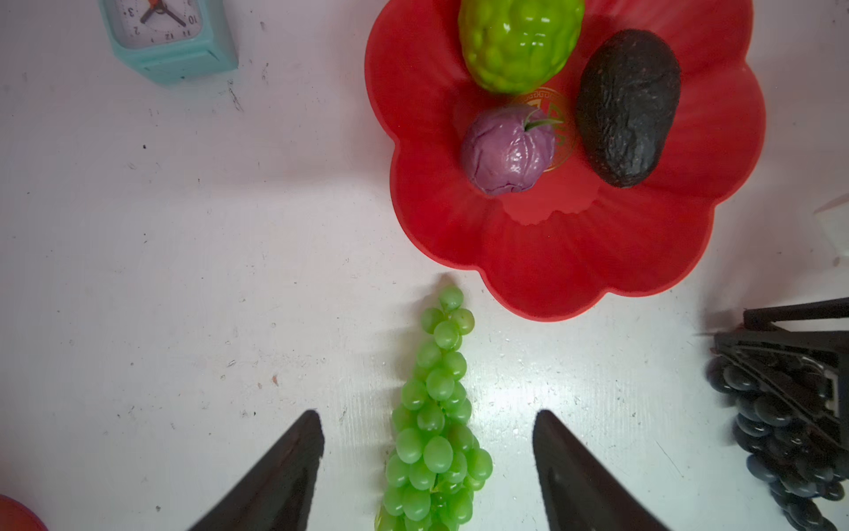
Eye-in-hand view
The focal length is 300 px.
Operator: For a 0.11 m opening, is the wrinkled purple round fruit narrow enough? Yes or no?
Robot: Yes
Operator: In this picture, how far from the camera is the red flower-shaped fruit bowl? [m] Reply in plain English.
Robot: Maybe 0.226 m.
